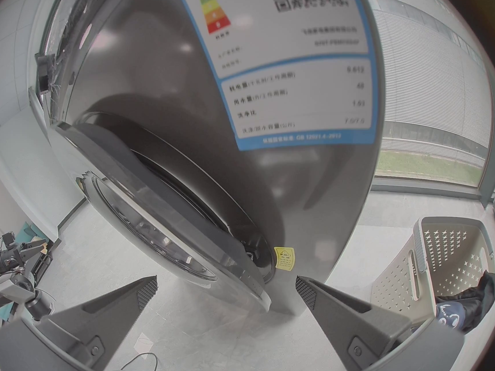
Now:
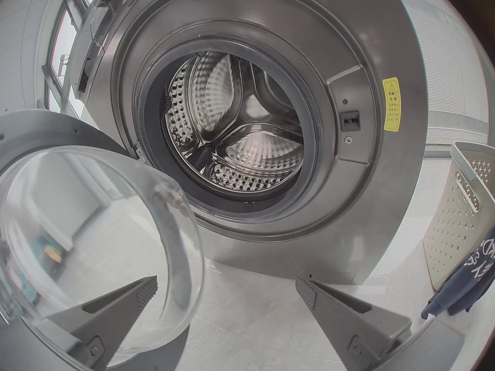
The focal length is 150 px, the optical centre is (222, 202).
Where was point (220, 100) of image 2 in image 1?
hidden
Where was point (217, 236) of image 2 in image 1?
hidden
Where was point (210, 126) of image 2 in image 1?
hidden
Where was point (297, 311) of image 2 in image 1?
[242, 327]
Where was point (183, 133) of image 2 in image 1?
hidden
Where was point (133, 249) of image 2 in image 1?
[116, 250]
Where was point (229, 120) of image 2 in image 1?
hidden
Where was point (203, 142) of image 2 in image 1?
hidden
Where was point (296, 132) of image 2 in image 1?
hidden
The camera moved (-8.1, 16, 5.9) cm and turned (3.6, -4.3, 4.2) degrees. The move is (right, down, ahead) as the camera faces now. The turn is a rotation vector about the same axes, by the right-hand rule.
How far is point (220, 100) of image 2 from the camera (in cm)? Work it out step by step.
Same point in image 1: hidden, so can't triangulate
Depth by eye ≈ 43.0 cm
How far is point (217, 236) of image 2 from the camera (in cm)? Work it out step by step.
Same point in image 1: hidden, so can't triangulate
Depth by eye ≈ 42.5 cm
